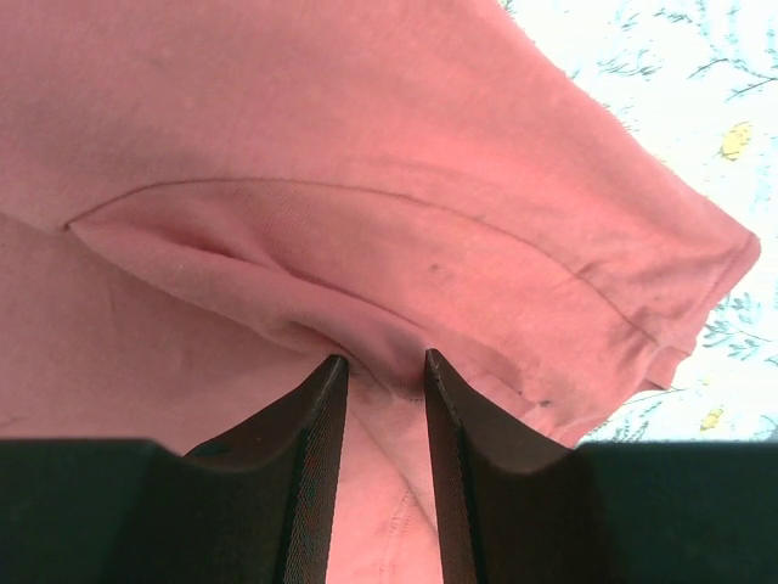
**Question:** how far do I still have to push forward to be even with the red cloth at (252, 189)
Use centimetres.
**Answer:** Approximately 2.3 cm.

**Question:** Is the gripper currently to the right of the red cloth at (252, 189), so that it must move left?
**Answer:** Yes.

